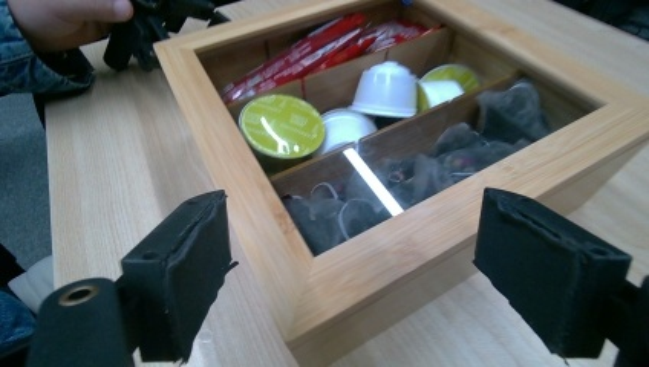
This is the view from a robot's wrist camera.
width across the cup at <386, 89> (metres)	0.040
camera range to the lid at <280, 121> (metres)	0.207
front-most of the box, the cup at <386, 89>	box
